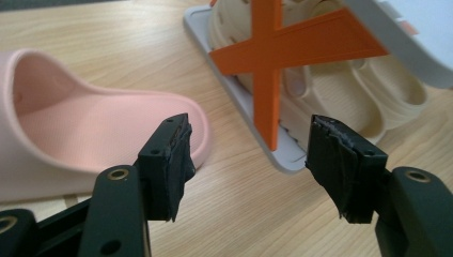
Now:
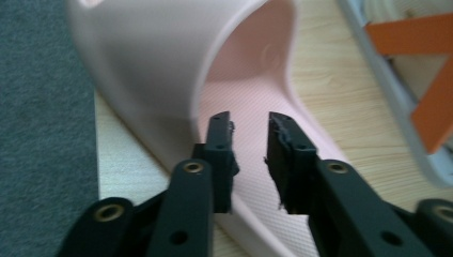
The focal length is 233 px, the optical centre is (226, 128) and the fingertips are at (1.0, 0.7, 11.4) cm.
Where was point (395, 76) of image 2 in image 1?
[241, 90]
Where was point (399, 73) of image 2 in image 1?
[245, 87]
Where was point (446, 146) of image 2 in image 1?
[291, 137]
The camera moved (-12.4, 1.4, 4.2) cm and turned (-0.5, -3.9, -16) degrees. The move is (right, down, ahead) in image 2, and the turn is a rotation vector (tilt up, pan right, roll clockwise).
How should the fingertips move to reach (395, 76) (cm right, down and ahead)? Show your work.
In image 1: (241, 90)
Lens distortion: small
With the camera's turn undone = (241, 90) rotated by (0.5, 3.9, 16) degrees = (267, 95)
Parallax in x = 267 − 395 = -128 px
Pixels from centre = 267 − 226 = 41 px
Depth = (focal length × move right − pixels from centre × move ahead) ÷ parallax = (233 × (-12.4) − 41 × 4.2) ÷ (-128) = (-2889.2 − 172.2) ÷ (-128) = -3061.4 ÷ (-128) = 23.9 cm
Right of the camera ≈ 17.6 cm
Down from the camera ≈ -5.4 cm
From the fingertips = (right, down, depth) − fingertips = (17.6, -5.4, 23.9) − (1.0, 0.7, 11.4) = (16.6, -6.1, 12.5) cm
Is that point where the fingertips would close? no
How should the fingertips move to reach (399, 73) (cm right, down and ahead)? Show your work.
In image 1: (245, 87)
Lens distortion: small
With the camera's turn undone = (245, 87) rotated by (0.5, 3.9, 16) degrees = (272, 94)
Parallax in x = 272 − 399 = -127 px
Pixels from centre = 272 − 226 = 46 px
Depth = (focal length × move right − pixels from centre × move ahead) ÷ parallax = (233 × (-12.4) − 46 × 4.2) ÷ (-127) = (-2889.2 − 193.2) ÷ (-127) = -3082.4 ÷ (-127) = 24.3 cm
Right of the camera ≈ 18.2 cm
Down from the camera ≈ -5.8 cm
From the fingertips = (right, down, depth) − fingertips = (18.2, -5.8, 24.3) − (1.0, 0.7, 11.4) = (17.2, -6.5, 12.9) cm
Is that point where the fingertips would close? no
